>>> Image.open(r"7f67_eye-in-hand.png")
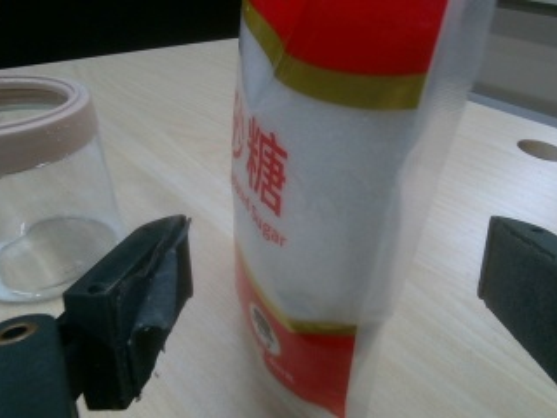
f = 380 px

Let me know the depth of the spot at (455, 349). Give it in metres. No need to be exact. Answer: From the look of it, the spot at (455, 349) is 0.18m from the camera.
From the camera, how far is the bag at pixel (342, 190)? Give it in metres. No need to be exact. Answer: From the lens, the bag at pixel (342, 190) is about 0.09m away.
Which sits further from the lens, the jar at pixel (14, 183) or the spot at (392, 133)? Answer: Comparing how far the spot at (392, 133) and the jar at pixel (14, 183) are from the camera, the farther is the jar at pixel (14, 183).
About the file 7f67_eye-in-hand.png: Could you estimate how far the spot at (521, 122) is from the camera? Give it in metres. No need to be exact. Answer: The scene depth at the spot at (521, 122) is 0.41m.
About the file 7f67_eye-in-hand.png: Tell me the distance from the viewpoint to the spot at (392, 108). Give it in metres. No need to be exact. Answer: The z-distance from the camera to the spot at (392, 108) is 0.07m.
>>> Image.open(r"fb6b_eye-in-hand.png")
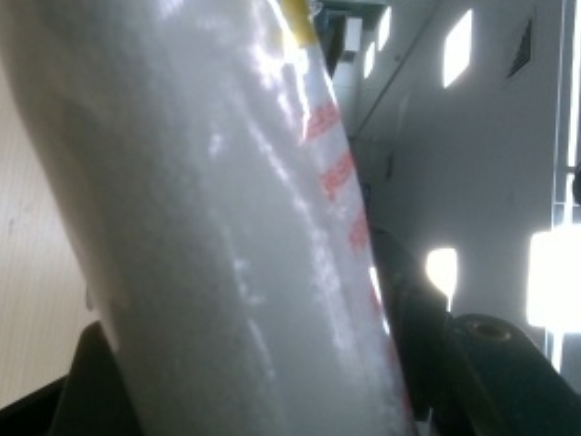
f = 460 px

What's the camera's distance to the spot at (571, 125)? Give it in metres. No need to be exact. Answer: The scene depth at the spot at (571, 125) is 2.55m.
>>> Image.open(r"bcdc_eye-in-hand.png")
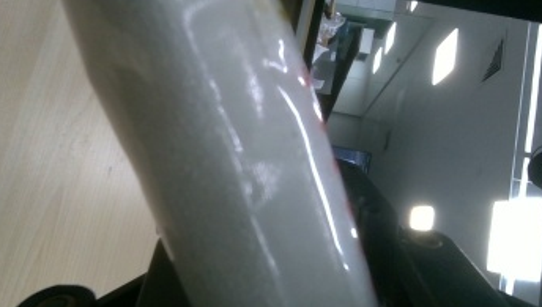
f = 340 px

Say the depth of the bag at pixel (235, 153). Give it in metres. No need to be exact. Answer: Measured from the camera, the bag at pixel (235, 153) is 0.06m away.
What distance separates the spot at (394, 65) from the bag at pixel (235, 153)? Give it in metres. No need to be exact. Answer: As the crow flies, the spot at (394, 65) to the bag at pixel (235, 153) is 4.01m.
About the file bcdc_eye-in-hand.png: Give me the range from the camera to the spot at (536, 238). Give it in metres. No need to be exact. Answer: The photo places the spot at (536, 238) at a depth of 2.17m.
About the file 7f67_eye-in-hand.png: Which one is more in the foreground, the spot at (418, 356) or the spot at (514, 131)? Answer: Comparing the spot at (418, 356) and the spot at (514, 131), the smaller distance from the camera belongs to the spot at (418, 356).
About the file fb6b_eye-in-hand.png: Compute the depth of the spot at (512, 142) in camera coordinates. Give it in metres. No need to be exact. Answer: The scene depth at the spot at (512, 142) is 2.88m.
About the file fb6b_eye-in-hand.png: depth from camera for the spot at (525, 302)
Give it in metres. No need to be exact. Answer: The distance between the camera and the spot at (525, 302) comes out to 2.65m.
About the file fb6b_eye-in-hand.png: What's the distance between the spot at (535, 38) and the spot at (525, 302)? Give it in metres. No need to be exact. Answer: The straight-line distance between the spot at (535, 38) and the spot at (525, 302) is 1.51m.
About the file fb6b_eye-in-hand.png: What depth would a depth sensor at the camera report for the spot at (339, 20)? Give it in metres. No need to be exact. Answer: The spot at (339, 20) lies at roughly 3.77m from the camera.
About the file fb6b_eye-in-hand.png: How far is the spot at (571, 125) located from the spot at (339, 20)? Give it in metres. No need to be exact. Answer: Taking depth into account, the spot at (571, 125) and the spot at (339, 20) are 1.95m apart.
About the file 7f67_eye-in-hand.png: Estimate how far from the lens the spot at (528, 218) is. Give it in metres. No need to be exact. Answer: The spot at (528, 218) is at a depth of 0.27m.
